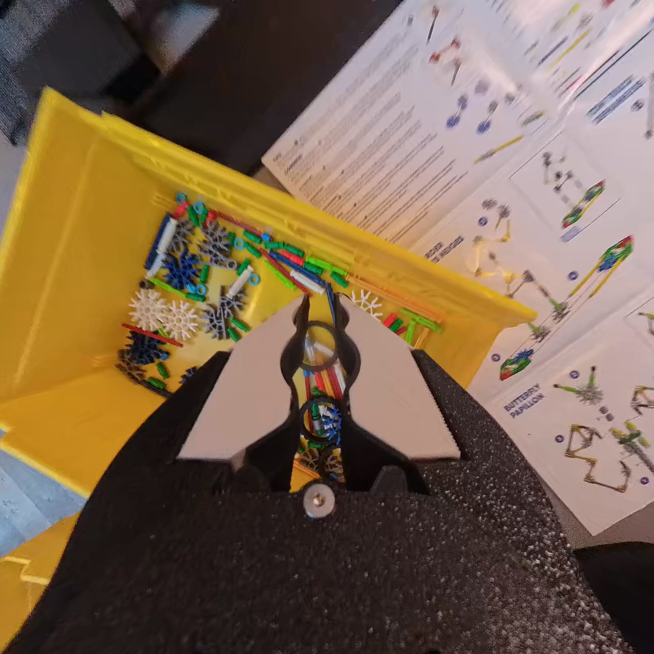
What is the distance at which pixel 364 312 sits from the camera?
12.0 centimetres

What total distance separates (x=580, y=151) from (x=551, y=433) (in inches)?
8.75

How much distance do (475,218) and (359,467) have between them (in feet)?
0.728

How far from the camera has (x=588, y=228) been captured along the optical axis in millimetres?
212

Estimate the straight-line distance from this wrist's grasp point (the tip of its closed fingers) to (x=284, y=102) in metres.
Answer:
0.195

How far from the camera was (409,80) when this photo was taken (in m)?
0.215

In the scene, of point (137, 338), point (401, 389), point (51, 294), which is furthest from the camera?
point (137, 338)

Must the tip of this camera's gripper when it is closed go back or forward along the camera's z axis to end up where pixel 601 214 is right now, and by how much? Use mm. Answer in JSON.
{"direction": "forward", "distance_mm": 58}

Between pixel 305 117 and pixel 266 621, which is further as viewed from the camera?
pixel 305 117

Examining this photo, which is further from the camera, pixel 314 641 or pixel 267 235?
pixel 267 235

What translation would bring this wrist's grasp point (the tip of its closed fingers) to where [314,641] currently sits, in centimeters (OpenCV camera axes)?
(-0.2, 5.7, -11.5)

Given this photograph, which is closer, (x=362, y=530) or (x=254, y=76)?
(x=362, y=530)

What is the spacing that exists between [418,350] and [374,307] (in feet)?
0.448

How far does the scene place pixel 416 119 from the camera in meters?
0.218

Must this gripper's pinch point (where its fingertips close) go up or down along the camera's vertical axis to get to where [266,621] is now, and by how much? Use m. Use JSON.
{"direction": "down", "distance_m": 0.056}

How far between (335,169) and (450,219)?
10.3 centimetres

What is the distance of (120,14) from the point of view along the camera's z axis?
22.8 centimetres

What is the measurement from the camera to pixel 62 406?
0.212 m

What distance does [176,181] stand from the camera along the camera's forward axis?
197 mm

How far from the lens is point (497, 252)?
222 mm

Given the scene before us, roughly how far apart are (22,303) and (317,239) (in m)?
0.196

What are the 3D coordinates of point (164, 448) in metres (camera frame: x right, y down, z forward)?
(-0.038, 0.029, 0.065)

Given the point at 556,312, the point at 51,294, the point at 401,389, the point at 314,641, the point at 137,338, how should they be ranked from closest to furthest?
1. the point at 314,641
2. the point at 401,389
3. the point at 51,294
4. the point at 556,312
5. the point at 137,338

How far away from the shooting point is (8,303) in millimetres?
171

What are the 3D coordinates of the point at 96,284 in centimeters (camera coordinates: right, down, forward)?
(-18.1, -3.3, 21.6)

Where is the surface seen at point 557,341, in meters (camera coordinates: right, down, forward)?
(0.187, 0.012, 0.223)

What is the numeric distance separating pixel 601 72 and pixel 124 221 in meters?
0.373
